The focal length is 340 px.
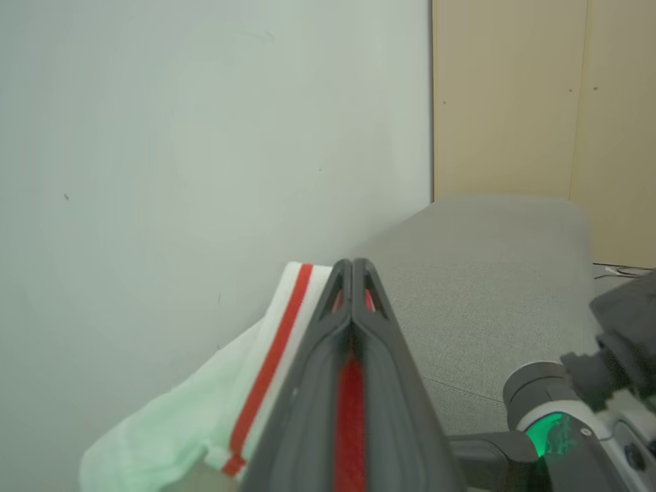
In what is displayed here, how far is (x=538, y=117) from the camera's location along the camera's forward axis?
1158 mm

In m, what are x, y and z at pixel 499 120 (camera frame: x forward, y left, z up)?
(1.223, -0.650, 0.476)

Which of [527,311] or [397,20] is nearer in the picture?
[527,311]

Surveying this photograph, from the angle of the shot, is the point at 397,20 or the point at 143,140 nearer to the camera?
the point at 143,140

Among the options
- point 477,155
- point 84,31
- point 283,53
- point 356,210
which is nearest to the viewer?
point 84,31

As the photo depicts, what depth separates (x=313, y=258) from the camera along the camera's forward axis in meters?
0.91

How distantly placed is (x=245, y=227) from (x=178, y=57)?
325 millimetres

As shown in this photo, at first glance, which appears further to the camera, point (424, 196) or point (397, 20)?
point (424, 196)

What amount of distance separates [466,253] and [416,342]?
28.9 cm

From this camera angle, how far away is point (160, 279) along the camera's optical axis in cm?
56.7

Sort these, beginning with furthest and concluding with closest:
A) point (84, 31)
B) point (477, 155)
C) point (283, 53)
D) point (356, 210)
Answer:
point (477, 155) → point (356, 210) → point (283, 53) → point (84, 31)

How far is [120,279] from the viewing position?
513 millimetres

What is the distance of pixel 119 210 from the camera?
0.50 metres

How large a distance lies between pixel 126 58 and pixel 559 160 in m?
1.33

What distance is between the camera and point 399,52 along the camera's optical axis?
116.7cm

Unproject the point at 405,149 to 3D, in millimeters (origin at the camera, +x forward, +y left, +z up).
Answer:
(1305, -305, 382)

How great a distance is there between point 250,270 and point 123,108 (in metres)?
0.37

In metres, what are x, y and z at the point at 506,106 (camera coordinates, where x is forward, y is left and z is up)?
(1.195, -0.663, 0.520)

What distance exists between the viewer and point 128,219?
514mm

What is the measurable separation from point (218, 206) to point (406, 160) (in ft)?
2.95

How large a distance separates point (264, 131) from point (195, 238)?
272 millimetres

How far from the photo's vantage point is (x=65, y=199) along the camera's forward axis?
44.5 centimetres

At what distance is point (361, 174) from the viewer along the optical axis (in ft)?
3.44
